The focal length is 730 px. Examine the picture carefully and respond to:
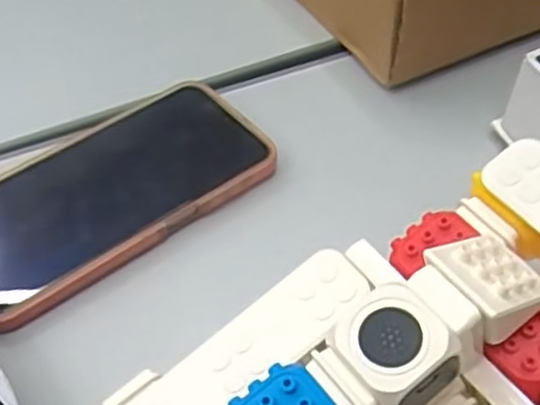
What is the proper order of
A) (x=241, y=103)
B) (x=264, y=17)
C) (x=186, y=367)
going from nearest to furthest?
(x=186, y=367) < (x=241, y=103) < (x=264, y=17)

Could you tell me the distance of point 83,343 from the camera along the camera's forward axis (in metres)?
0.324

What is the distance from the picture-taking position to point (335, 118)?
0.424 m

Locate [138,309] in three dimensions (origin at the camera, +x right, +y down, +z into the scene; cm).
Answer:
(-6.2, 5.0, 33.7)

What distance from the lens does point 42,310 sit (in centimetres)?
32.9

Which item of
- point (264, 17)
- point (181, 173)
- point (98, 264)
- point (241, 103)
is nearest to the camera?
point (98, 264)

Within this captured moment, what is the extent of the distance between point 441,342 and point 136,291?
17.2cm

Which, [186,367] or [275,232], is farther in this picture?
[275,232]

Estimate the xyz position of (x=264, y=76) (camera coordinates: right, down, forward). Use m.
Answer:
(-0.004, -0.076, 0.437)

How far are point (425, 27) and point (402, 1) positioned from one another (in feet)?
0.095

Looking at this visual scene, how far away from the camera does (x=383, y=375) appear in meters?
0.209

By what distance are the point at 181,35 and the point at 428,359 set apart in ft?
2.547

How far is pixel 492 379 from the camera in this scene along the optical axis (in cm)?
24.4

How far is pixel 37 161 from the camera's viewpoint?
38.3cm

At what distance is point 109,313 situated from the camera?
13.12 inches

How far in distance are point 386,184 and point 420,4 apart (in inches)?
3.83

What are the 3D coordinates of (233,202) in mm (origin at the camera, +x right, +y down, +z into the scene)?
(-19, 0, 373)

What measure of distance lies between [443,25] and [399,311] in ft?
0.766

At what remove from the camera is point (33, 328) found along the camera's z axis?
324mm

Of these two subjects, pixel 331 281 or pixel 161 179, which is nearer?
pixel 331 281

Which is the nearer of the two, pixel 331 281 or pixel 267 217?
pixel 331 281

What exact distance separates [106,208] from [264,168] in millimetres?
83

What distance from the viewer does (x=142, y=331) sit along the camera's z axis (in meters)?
0.334
